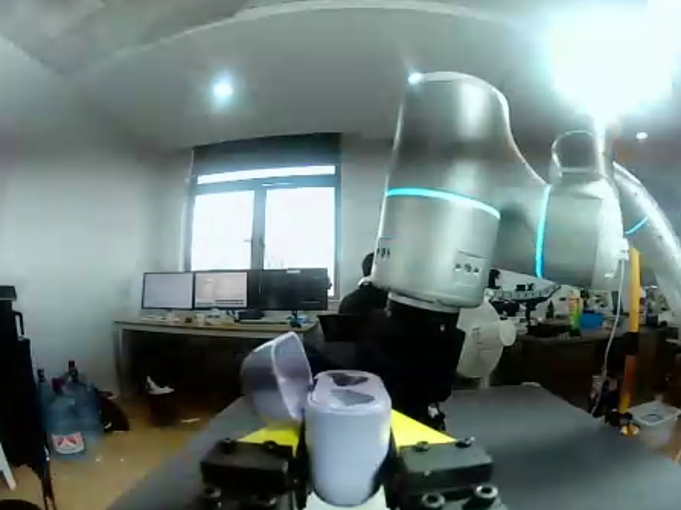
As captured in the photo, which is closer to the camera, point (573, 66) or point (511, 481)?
point (511, 481)

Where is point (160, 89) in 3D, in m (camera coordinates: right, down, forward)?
(-1.479, -1.430, 2.110)

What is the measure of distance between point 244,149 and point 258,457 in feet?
11.360

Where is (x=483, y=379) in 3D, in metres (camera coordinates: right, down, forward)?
(0.544, 0.461, 1.059)

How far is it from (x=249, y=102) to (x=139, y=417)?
273.4cm

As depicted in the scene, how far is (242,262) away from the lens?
310.4cm

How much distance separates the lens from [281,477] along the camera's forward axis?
2.55 inches

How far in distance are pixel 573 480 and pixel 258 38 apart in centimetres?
252.7

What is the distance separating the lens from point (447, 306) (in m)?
0.226

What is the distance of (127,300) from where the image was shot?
2483 mm

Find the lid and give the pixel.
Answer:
(278,378)

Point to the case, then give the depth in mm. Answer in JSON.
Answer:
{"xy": [346, 430], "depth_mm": 80}

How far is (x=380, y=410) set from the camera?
8.2 centimetres

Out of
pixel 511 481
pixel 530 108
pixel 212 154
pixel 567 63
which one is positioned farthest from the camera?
pixel 212 154

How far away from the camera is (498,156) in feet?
0.702

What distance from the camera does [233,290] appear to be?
8.604 feet

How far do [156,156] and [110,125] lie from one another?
2.498 ft

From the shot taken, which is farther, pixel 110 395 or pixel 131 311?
pixel 131 311

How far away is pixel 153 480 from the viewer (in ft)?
0.858
